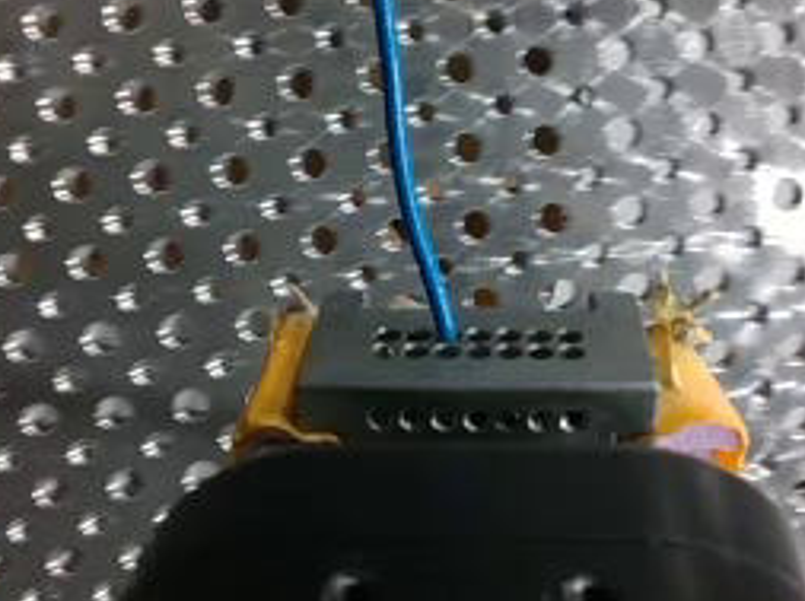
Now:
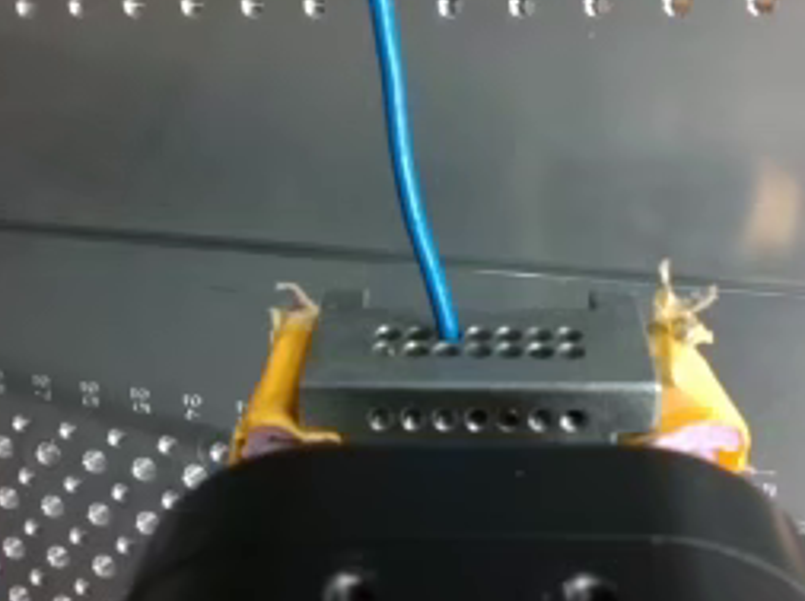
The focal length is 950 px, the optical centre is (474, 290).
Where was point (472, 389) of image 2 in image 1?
moved
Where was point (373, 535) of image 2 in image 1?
on the gripper
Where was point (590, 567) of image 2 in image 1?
on the gripper
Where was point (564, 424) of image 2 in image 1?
moved
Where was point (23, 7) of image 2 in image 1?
out of view
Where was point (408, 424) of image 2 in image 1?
moved
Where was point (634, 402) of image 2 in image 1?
moved
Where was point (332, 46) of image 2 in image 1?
out of view
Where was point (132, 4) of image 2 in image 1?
out of view
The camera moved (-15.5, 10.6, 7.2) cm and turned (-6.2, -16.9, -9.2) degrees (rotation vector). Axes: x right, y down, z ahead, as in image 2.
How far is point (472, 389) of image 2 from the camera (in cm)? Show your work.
Same point in image 1: it moved, so can't triangulate
Estimated depth ~ 11.2 cm
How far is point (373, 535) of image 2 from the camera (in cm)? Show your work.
Same point in image 1: it moves with the camera, so can't triangulate
Estimated depth ~ 7.7 cm
